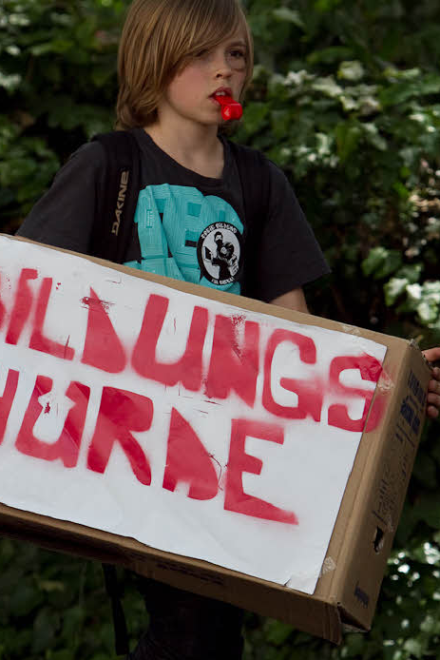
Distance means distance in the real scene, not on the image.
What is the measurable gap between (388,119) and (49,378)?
3223mm

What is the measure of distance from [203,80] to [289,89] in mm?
2721

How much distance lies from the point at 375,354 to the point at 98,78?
13.9 ft

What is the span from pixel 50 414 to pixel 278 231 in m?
1.09

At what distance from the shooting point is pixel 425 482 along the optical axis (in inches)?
324

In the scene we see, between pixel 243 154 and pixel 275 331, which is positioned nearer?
pixel 275 331

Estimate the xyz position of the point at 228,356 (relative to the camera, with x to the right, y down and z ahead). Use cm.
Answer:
(2, 5, 464)

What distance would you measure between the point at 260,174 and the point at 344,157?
6.65ft

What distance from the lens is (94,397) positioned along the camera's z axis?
4.64 metres

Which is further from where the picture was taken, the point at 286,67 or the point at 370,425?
the point at 286,67

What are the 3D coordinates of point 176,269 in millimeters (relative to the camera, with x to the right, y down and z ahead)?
(-87, -121, 5149)

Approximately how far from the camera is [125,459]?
4.57m

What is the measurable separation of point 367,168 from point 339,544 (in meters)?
3.59

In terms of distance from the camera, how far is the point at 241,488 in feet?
14.8

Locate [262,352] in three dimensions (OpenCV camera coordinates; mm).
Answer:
(77, 40, 4644)

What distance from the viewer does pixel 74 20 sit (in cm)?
882

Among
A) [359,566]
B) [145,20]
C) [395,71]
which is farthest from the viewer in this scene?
[395,71]

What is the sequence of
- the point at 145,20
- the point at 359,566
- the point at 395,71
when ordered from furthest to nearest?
the point at 395,71 → the point at 145,20 → the point at 359,566

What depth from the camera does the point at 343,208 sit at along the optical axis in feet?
26.9

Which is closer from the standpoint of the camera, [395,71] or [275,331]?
[275,331]

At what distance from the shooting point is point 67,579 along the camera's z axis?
28.5 feet

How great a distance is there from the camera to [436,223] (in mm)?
8062

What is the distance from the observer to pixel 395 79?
315 inches
